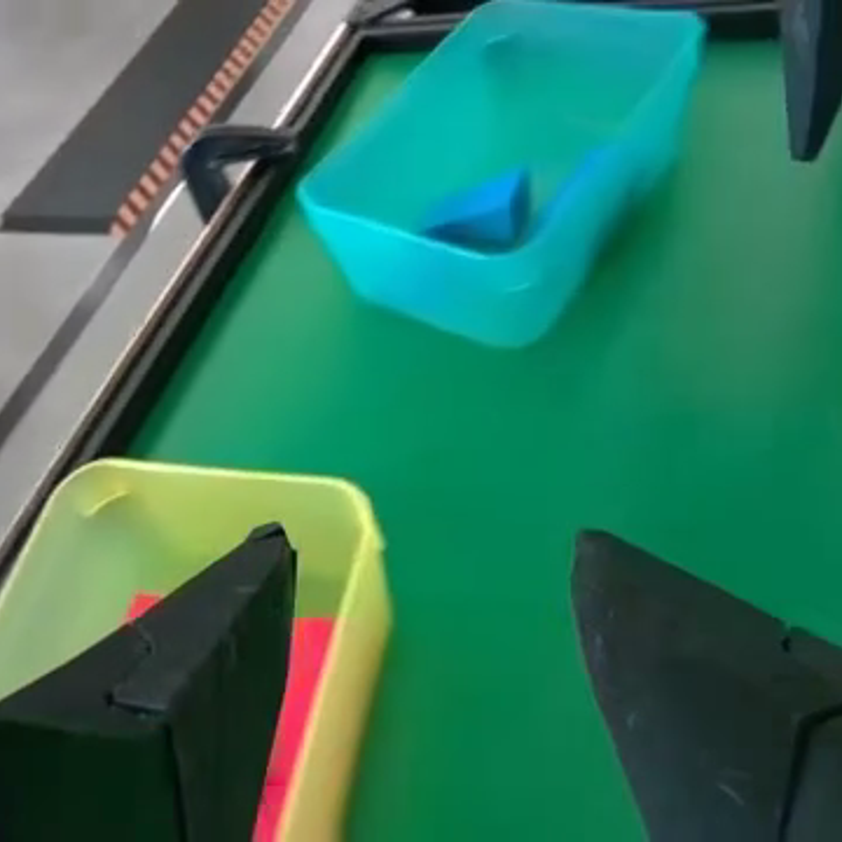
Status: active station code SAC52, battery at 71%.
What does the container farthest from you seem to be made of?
Plastic, by the look of it
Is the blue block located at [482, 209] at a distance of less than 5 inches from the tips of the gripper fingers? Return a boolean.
False
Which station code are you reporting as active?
The active station code is SAC52.
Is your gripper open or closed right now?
It's open
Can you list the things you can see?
I can see a yellow bin with red items in it, a turquoise bin with a blue object in it, a green surface with a dark frame, a black clamp-like piece, and dark gripper fingers.
